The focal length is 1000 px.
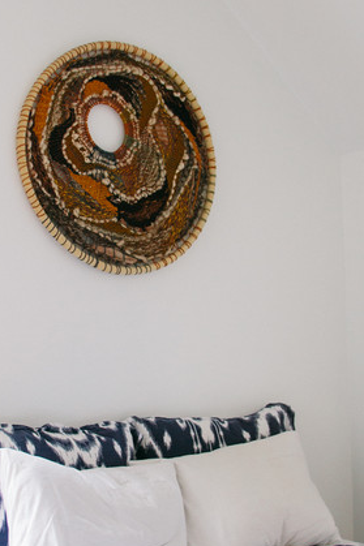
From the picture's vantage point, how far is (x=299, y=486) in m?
3.44

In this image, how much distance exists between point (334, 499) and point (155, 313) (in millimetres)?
1173

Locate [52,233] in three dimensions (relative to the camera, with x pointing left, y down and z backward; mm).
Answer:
(447, -135, -3450)

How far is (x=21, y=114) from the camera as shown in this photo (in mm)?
3434

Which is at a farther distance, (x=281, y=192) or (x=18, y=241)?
(x=281, y=192)

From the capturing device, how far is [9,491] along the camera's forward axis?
2876mm

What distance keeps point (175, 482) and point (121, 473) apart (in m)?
0.20

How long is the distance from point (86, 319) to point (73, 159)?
57 cm

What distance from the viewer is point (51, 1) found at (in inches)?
141

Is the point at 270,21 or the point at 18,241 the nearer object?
the point at 18,241

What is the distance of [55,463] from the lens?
3.01m

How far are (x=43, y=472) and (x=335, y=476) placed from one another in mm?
1733

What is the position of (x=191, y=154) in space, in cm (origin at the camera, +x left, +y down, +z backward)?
(-3, -45, -387)

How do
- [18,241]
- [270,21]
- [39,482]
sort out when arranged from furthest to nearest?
[270,21], [18,241], [39,482]

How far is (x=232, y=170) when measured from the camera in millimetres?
4046

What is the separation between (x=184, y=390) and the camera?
149 inches

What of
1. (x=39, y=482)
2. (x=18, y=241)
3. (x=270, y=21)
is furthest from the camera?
(x=270, y=21)

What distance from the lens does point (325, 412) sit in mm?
4243

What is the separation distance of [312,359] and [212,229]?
0.73m

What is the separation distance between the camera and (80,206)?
11.6 feet

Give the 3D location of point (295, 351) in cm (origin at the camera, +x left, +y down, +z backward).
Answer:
(-46, 32, -417)

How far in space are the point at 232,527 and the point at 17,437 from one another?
732 millimetres

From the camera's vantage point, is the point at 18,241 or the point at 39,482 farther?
the point at 18,241
